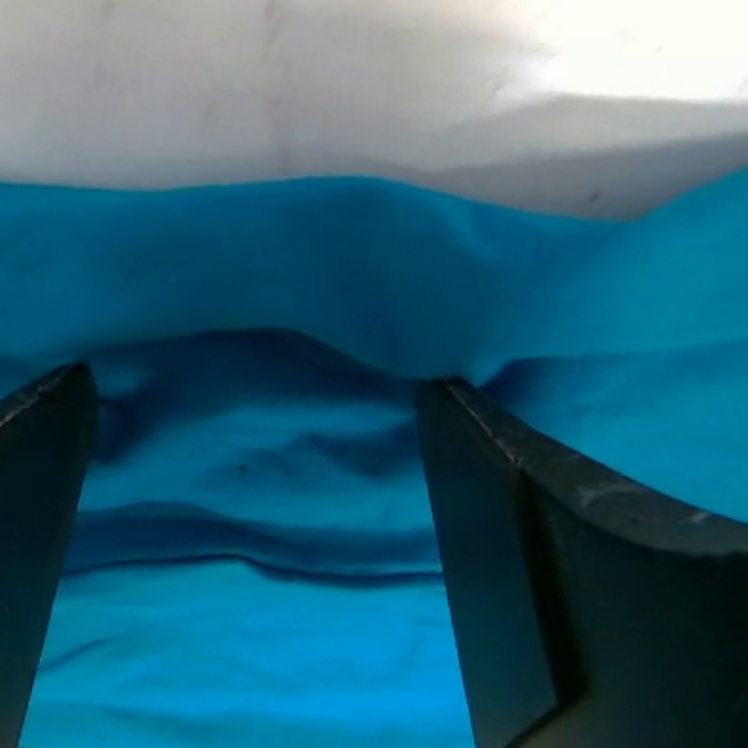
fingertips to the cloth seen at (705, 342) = 8.3 centimeters
